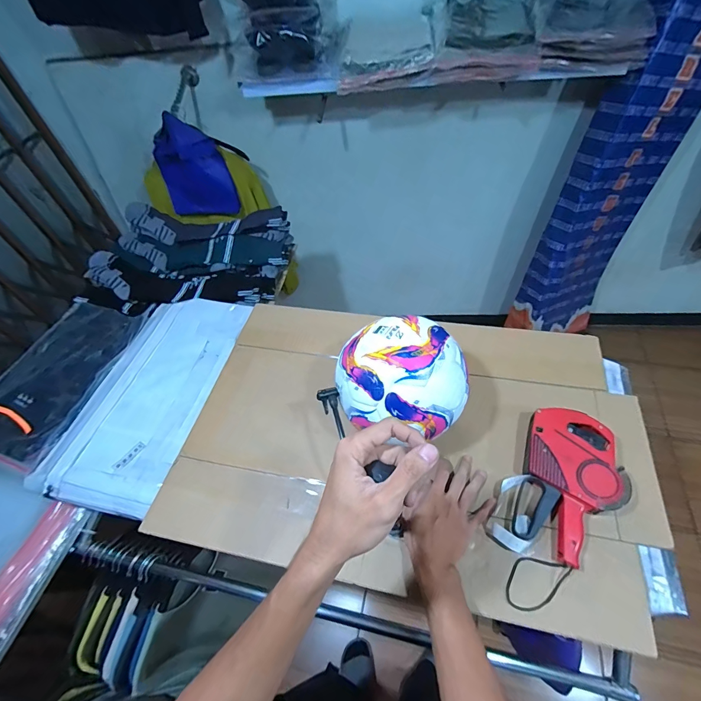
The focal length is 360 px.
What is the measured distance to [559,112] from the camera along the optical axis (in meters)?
1.337

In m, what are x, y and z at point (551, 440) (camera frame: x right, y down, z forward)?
(0.317, 0.141, 0.543)

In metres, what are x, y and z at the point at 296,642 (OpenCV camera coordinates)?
(-0.046, 0.255, 0.308)

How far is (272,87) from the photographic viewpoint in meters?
1.207

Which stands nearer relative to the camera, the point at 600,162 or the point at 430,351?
the point at 430,351

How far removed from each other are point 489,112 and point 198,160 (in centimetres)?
110.7

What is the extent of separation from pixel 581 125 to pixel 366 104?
0.843 m

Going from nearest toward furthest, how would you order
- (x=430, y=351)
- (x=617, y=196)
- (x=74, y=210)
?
(x=430, y=351) < (x=617, y=196) < (x=74, y=210)

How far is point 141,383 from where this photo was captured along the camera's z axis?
758 mm

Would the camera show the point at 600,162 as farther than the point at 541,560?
Yes

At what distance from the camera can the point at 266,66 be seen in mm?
1188

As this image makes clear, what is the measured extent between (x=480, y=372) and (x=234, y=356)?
1.679ft

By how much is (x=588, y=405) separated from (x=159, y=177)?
157.1 cm

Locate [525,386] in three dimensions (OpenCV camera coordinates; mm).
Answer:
(322, 67, 639)

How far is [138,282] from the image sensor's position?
1128mm

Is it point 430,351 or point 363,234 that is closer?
point 430,351

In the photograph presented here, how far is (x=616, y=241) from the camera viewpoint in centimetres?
147.8

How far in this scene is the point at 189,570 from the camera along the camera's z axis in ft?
2.567

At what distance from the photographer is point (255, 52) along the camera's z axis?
1184 mm

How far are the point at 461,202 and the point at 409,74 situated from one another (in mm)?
733

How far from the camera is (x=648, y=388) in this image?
1632 millimetres

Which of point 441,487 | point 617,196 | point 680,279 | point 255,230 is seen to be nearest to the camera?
point 441,487

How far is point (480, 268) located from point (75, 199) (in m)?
2.072
